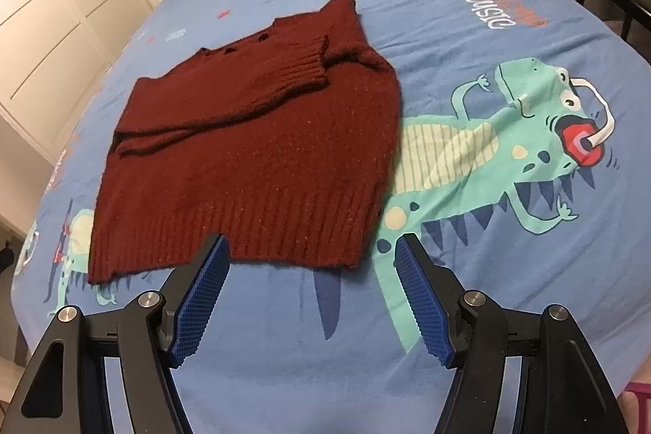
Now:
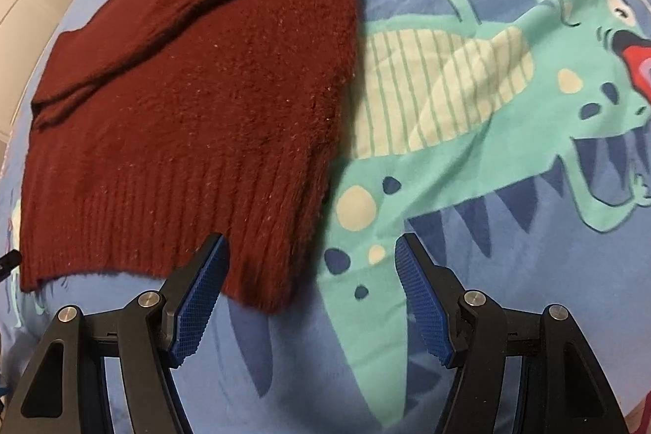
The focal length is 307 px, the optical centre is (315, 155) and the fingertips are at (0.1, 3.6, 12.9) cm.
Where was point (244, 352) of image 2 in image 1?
[320, 306]
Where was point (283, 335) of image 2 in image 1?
[349, 291]
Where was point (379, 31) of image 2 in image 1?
[411, 124]
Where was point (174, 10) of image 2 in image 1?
[272, 90]
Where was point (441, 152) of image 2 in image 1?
[441, 190]
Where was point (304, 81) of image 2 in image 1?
[369, 150]
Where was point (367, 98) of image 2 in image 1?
[402, 162]
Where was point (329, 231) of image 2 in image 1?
[380, 230]
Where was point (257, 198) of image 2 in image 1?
[340, 211]
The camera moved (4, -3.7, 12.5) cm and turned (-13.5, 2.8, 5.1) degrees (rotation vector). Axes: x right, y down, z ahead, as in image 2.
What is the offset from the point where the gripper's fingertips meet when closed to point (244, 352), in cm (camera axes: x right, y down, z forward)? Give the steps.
In image 1: (320, 306)
Lens distortion: too large to triangulate
Depth by eye ≈ 13.9 cm
Right of the camera ≈ -3.9 cm
Down from the camera ≈ 10.8 cm
From the fingertips = (right, down, depth) - fingertips = (-3.9, 10.8, 13.9) - (0.1, 3.6, 12.9) = (-4.0, 7.2, 1.0) cm
If I closed now, would that point be between the fingertips? no
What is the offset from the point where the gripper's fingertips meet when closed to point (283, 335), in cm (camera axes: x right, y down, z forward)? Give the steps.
In image 1: (349, 291)
Lens distortion: large, but it has little effect on this depth
Without the rotation = (349, 291) rotated by (13.5, -2.8, -5.1) degrees = (340, 208)
Shift in y = 208 - 335 = -127 px
Pixels from centre = 208 - 155 = 53 px
Depth = (focal length × move down - pixels from centre × move ahead) / shift = (307 × (-3.7) - 53 × 12.5) / (-127) = (-1135.9 - 662.5) / (-127) = -1798.4 / (-127) = 14.2 cm
Right of the camera ≈ -1.7 cm
Down from the camera ≈ 9.6 cm
From the fingertips = (right, down, depth) - fingertips = (-1.7, 9.6, 14.2) - (0.1, 3.6, 12.9) = (-1.8, 6.0, 1.3) cm
If I closed now, would that point be between the fingertips? no
